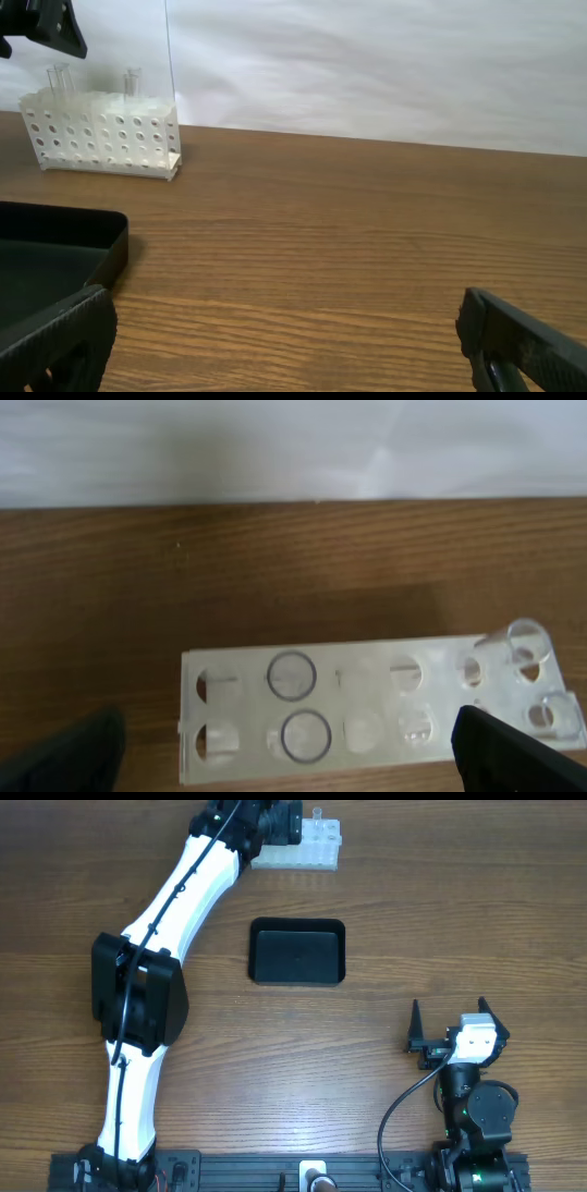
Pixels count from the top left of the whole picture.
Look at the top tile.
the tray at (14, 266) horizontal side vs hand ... Left.
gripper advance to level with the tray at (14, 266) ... 17.7 centimeters.
